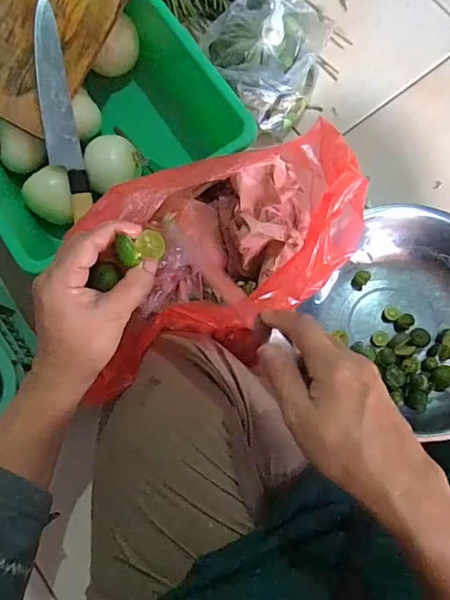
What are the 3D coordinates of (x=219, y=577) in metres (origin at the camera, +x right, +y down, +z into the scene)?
(-0.004, 0.226, 0.361)

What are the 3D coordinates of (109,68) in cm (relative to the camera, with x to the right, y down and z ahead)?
(-16.0, -32.1, 61.7)

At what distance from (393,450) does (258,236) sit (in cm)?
25.1

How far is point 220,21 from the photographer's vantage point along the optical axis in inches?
23.27

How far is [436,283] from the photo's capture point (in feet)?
1.818

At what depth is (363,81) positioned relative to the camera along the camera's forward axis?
2.091 feet

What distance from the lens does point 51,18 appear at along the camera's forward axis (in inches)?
20.62

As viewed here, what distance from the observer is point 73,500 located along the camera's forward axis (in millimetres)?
541

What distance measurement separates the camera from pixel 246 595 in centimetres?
35.3

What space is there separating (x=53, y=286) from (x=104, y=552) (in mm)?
282

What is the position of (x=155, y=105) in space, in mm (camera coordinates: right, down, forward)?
(-100, -279, 641)

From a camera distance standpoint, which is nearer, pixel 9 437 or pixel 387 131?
pixel 9 437

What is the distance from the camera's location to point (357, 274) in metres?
0.568

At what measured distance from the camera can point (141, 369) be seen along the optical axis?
431mm

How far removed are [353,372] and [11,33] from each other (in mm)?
549

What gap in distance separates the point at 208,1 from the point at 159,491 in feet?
2.149

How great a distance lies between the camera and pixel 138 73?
2.102 feet

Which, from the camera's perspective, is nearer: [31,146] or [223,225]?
[223,225]

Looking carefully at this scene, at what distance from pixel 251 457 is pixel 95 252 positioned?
238mm

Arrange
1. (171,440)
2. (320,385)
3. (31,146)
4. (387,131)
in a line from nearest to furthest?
1. (320,385)
2. (171,440)
3. (31,146)
4. (387,131)

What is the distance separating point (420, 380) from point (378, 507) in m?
0.295

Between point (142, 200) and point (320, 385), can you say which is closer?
point (320, 385)

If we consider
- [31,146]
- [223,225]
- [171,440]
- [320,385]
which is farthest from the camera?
[31,146]
